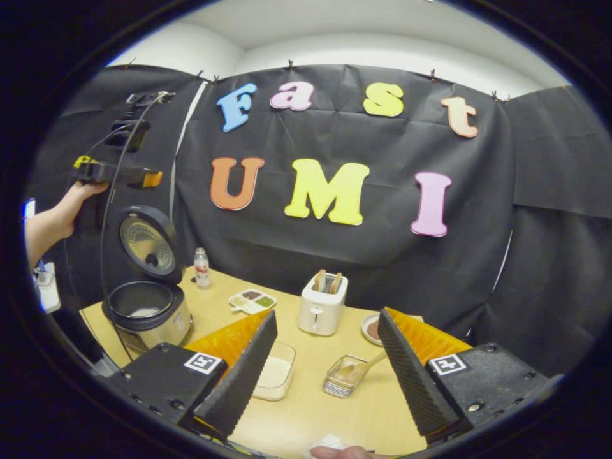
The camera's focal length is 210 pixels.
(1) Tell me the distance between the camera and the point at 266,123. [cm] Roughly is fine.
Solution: 93
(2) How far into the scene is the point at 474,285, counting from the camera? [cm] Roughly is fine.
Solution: 70
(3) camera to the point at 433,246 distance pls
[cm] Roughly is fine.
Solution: 76
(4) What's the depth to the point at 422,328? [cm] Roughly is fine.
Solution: 10
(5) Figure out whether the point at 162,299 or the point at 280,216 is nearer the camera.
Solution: point at 162,299
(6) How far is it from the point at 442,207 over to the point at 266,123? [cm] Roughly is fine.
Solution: 98
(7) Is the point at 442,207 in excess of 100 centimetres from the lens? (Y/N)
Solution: N
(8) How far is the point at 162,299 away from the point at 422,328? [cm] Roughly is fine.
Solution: 56
